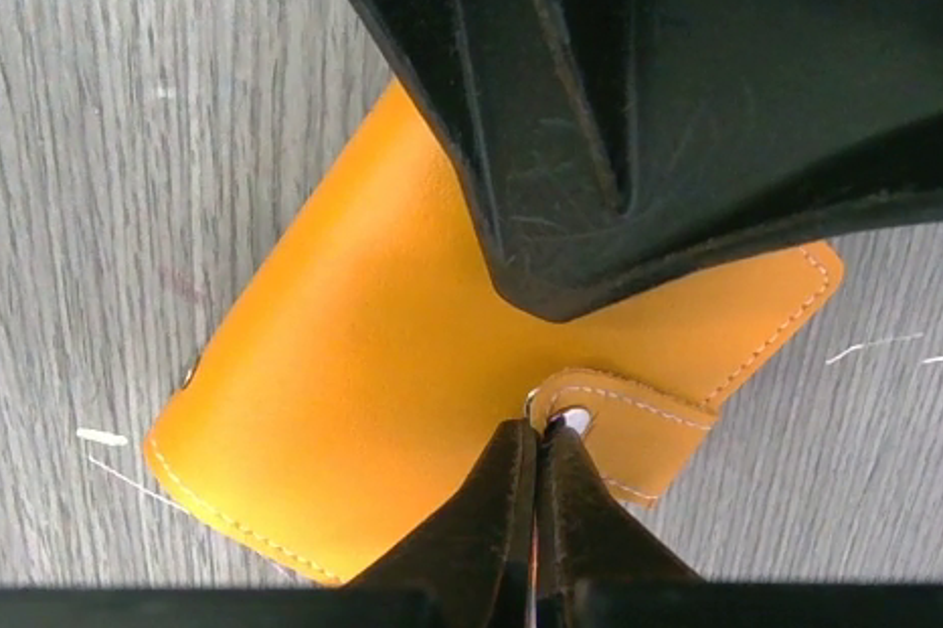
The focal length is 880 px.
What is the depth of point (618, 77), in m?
0.09
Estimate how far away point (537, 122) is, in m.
0.10
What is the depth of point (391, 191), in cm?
12.9
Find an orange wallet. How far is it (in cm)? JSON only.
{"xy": [373, 359], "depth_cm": 13.9}
